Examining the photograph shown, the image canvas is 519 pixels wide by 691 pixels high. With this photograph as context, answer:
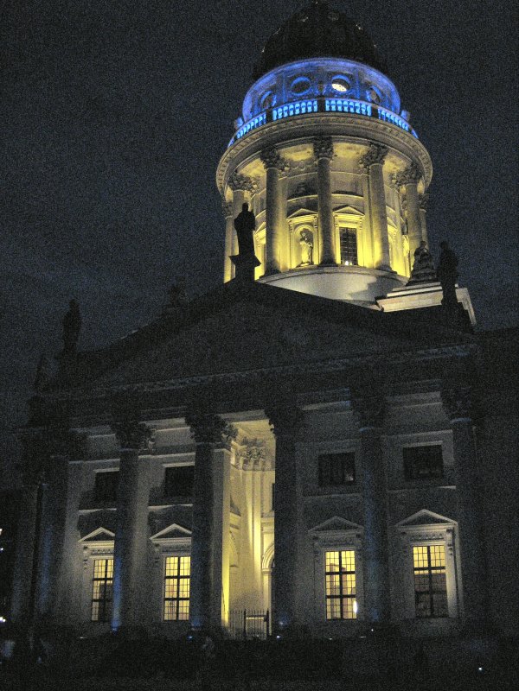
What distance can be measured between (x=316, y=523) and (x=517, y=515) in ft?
26.6

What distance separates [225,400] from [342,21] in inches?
1356

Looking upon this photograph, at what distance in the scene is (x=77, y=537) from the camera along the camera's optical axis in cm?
3716

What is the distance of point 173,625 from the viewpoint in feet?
115

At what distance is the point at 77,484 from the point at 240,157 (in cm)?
2532

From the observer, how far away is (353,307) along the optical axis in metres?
33.7

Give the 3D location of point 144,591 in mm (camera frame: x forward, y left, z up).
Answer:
(35250, 4907, -10537)

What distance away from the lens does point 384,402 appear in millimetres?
32719

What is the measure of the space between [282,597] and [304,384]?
8.48 metres

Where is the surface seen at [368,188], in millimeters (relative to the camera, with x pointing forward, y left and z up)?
(50094, -6606, 9553)

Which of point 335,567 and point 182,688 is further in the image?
point 335,567

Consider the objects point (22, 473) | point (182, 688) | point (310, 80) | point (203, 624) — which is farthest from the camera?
point (310, 80)

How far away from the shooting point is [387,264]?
47.1 metres

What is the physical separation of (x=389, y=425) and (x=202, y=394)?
26.4 feet

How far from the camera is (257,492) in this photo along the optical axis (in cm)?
3906

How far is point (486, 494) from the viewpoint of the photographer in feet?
105

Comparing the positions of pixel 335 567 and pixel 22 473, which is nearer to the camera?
pixel 335 567

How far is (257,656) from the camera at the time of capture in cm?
2911

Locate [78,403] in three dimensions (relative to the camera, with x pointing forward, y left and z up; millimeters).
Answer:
(37719, 8303, -2675)

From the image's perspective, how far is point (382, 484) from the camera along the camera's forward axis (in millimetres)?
31859

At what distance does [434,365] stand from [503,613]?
952 cm

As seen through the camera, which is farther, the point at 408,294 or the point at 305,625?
the point at 408,294

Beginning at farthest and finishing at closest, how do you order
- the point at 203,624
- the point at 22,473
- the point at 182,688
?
the point at 22,473, the point at 203,624, the point at 182,688
